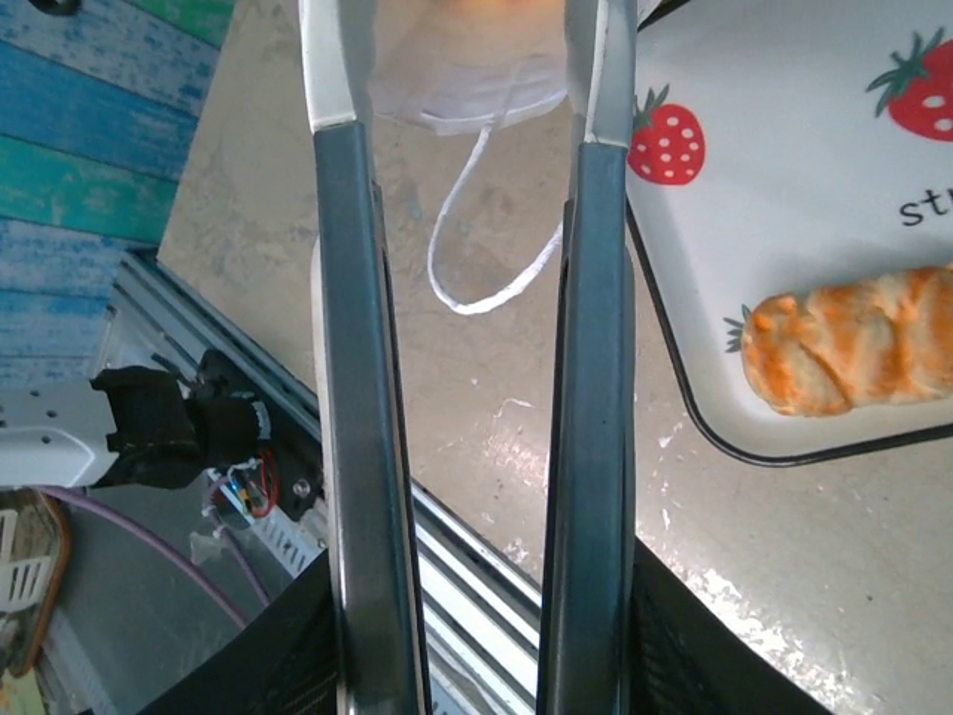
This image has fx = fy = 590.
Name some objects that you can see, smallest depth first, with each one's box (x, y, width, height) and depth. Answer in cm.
1. bread roll: [742, 265, 211, 152]; 25.7 cm
2. white strawberry tray: [627, 0, 326, 465]; 31.2 cm

